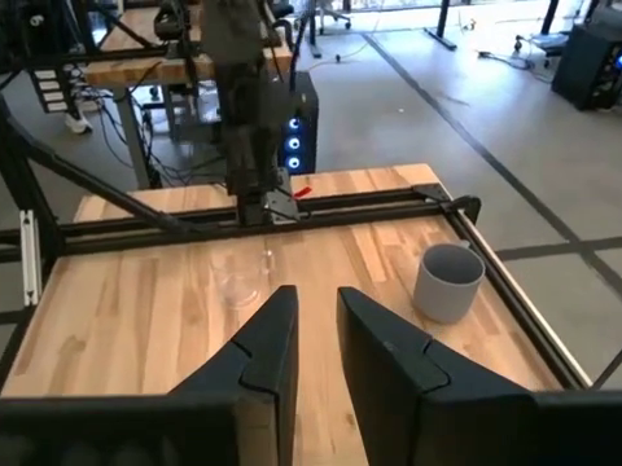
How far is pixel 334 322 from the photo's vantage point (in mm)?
631

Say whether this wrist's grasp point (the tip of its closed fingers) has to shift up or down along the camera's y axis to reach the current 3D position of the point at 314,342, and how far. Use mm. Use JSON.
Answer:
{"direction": "down", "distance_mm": 137}

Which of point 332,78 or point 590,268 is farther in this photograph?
point 332,78

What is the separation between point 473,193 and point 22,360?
2.324 meters

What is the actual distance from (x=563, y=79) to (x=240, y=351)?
163.24 inches

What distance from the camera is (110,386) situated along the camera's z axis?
0.542 m

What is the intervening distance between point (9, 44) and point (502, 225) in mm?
2315

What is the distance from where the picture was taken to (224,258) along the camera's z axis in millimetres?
735

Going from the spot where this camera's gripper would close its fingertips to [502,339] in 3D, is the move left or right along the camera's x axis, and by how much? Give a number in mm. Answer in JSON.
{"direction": "right", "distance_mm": 265}

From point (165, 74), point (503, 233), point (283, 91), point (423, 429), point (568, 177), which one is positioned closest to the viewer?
point (423, 429)

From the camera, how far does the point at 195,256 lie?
2.419ft

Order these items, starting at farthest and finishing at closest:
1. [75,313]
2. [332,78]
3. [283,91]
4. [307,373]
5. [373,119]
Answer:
[332,78], [373,119], [75,313], [307,373], [283,91]

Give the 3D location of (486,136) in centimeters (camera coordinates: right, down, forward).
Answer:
(120.1, -66.4, 297.0)

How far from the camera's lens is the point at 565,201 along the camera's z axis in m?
2.390

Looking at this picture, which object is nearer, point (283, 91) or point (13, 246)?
point (283, 91)

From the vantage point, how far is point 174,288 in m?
0.679

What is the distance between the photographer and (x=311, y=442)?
495mm

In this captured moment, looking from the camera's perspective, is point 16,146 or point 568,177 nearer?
point 16,146

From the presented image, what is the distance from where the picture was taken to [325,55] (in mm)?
4293

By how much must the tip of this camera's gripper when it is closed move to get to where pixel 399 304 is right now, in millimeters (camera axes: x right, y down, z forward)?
(131, 92, 550)

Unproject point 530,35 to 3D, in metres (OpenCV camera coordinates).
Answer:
(2.158, -1.947, 4.259)

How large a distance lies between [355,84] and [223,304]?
3.377 m

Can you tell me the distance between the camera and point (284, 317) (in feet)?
0.278

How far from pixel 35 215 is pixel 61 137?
2.481 m

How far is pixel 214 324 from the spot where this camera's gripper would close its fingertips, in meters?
0.549

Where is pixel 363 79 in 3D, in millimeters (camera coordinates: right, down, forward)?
(461, -1366, 3788)

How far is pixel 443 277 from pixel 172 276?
1.420ft
